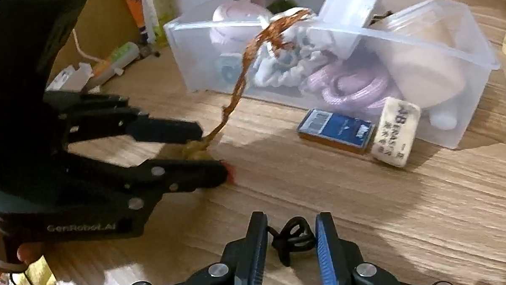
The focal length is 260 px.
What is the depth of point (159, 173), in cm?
12.3
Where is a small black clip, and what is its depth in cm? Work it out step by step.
Position in the image: (293, 235)
Endpoints: (274, 249), (311, 229)
Size in pixels = √((311 - 274)² + (249 - 229)²) = 42 px
Real size ≈ 2.0 cm
Distance from the camera = focal length × real size / size in pixels = 260 × 2.0 / 42 = 12.4 cm
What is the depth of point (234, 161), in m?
0.177
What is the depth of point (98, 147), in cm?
21.4
